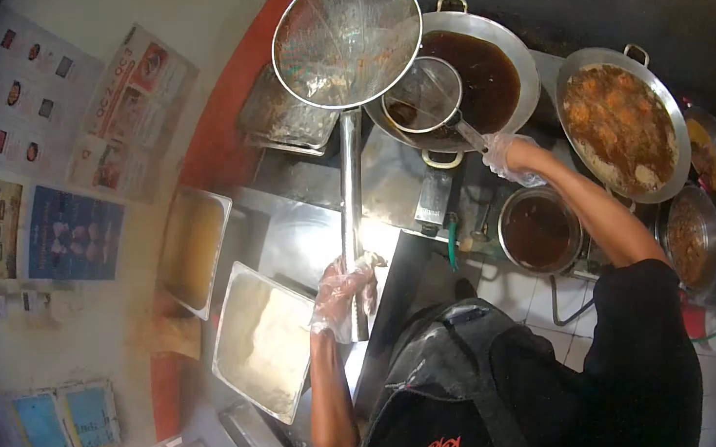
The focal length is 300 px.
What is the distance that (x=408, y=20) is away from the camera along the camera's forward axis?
44.9 cm

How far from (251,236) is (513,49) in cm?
92.6

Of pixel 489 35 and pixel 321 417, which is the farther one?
pixel 489 35

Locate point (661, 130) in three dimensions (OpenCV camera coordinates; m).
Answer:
(0.854, -0.284, 0.494)

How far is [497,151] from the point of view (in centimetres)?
45.0

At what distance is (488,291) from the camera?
4.515 ft

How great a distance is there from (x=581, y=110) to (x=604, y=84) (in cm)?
14.8

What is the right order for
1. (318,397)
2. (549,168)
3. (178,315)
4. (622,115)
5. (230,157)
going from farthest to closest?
(230,157)
(178,315)
(622,115)
(318,397)
(549,168)

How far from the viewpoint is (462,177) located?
35.79 inches

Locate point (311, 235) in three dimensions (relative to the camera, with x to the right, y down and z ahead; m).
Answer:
(-0.119, 0.030, 0.773)

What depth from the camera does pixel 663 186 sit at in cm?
47.9

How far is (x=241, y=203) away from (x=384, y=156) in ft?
1.586

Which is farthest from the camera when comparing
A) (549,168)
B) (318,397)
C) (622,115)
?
(622,115)

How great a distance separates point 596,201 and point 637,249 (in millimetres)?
92

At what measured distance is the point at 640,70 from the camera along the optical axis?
51.4 centimetres

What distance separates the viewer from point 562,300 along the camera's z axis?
3.915 ft

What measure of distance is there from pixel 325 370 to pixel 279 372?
0.401 m

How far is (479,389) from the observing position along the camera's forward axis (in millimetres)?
257

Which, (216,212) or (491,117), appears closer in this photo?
(491,117)

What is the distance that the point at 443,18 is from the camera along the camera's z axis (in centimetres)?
72.2

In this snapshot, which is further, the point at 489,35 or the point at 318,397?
the point at 489,35

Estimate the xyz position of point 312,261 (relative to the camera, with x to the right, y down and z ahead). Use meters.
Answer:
(-0.118, 0.098, 0.764)

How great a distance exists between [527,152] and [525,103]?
0.351 metres
